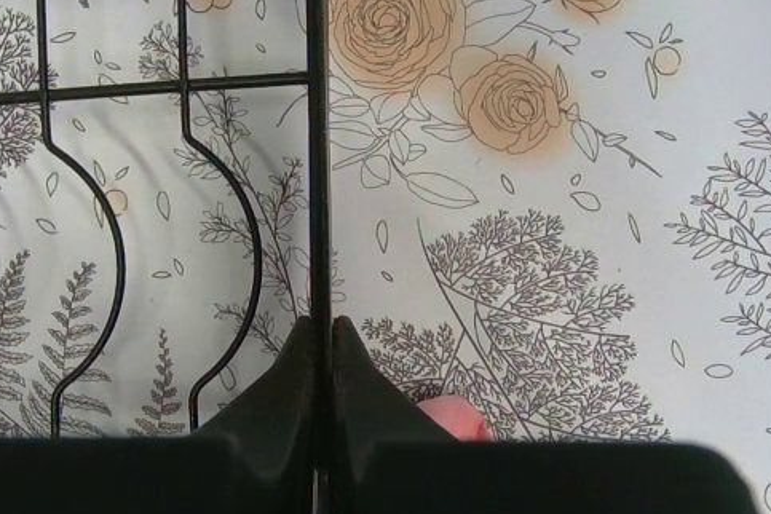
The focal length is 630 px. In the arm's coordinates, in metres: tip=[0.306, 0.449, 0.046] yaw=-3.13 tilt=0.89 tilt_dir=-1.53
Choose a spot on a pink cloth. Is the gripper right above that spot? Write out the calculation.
Pink cloth: at (450, 411)
Spot straight below the gripper: (332, 319)
Offset right in the image ~ 0.032 m
Offset up in the image ~ -0.023 m
Image right, in the arm's axes = (cos(yaw), sin(yaw)) = (cos(-3.13), sin(-3.13)) = (-1.000, -0.012)
Image up, in the arm's axes = (-sin(yaw), cos(yaw)) = (0.012, -1.000)
Move = offset right * image right + offset up * image up = 0.032 * (-1.000, -0.012) + (-0.023) * (0.012, -1.000) = (-0.032, 0.023) m
Goal = tip + move = (0.306, 0.449) + (-0.032, 0.023) = (0.274, 0.472) m
Length of the move = sqrt((-0.032)**2 + 0.023**2) = 0.039 m
Lined up (within 0.02 m)? 0.039 >= 0.02, so no
